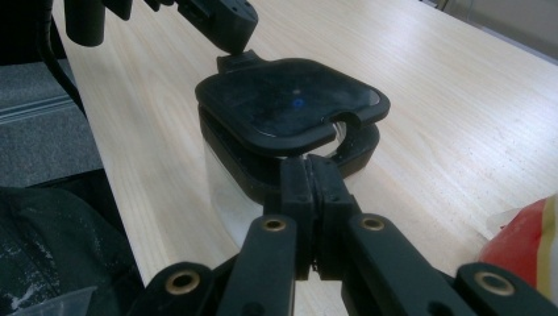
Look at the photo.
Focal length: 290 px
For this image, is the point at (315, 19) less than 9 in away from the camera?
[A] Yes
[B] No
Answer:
[B] No
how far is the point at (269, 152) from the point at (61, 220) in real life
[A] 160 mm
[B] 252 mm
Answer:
[B] 252 mm
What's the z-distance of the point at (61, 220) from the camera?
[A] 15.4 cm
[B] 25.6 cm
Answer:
[B] 25.6 cm
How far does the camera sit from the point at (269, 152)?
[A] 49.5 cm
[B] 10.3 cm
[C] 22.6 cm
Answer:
[B] 10.3 cm
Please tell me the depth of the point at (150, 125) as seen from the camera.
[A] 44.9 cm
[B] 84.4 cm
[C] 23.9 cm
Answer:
[C] 23.9 cm
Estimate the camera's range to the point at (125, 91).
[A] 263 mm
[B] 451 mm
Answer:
[A] 263 mm
